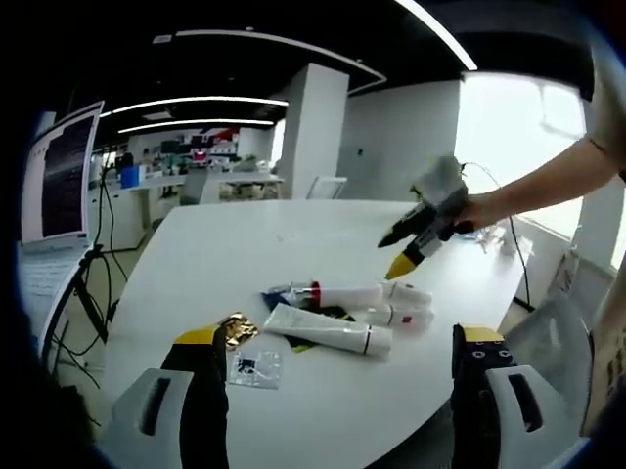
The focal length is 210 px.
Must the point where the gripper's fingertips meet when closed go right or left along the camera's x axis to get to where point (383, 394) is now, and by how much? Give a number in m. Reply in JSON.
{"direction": "right", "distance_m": 0.065}

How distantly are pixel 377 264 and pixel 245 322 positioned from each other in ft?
1.197

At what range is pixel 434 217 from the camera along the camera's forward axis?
0.306 meters

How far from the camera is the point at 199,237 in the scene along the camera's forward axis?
21.67 inches

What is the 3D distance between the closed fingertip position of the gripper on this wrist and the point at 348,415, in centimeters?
15.5

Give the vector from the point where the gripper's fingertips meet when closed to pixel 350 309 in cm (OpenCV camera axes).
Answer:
(3.4, 7.4, 23.2)

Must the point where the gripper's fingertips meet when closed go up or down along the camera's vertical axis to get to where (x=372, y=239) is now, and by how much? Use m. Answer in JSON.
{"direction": "up", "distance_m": 0.050}

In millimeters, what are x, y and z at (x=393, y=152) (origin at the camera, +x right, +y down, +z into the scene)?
(914, -1318, 2850)

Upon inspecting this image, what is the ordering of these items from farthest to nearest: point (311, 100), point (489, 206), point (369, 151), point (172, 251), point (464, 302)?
point (369, 151) → point (311, 100) → point (172, 251) → point (464, 302) → point (489, 206)

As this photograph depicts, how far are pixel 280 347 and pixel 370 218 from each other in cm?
83.8

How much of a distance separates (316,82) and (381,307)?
3.120m

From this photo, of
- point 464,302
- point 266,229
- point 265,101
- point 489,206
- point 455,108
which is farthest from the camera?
point 265,101

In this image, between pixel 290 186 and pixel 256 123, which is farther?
pixel 256 123

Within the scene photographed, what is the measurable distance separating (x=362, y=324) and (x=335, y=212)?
0.804 m

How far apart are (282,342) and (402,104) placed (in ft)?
11.133

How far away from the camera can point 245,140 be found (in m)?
4.904

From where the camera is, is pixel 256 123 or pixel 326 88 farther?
pixel 256 123

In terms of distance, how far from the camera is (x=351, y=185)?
3641 mm

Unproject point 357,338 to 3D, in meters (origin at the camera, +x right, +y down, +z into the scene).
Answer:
(0.033, 0.137, 0.262)

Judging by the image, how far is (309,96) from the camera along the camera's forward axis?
2.384m

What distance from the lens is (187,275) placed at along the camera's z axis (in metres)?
0.368

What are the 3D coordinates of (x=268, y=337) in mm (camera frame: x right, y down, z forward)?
(-96, 144, 270)

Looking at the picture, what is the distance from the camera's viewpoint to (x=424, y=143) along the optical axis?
2.412 meters

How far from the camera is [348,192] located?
373.0 cm

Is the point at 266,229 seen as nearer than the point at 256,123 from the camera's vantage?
Yes

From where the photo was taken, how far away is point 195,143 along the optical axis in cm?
373.1

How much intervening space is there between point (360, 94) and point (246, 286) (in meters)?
4.069
